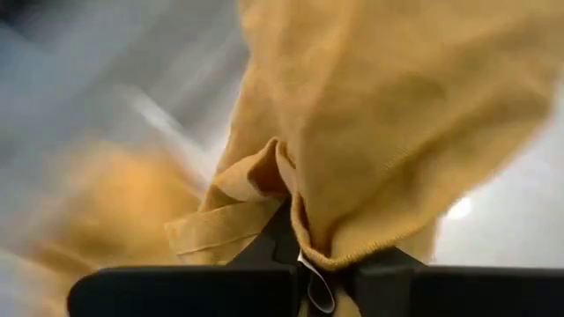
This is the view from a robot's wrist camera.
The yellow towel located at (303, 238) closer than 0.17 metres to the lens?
yes
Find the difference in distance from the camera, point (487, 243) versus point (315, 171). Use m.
0.207 metres
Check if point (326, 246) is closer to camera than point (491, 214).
yes
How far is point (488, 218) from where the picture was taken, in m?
0.303 metres
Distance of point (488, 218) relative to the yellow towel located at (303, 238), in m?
0.317 metres
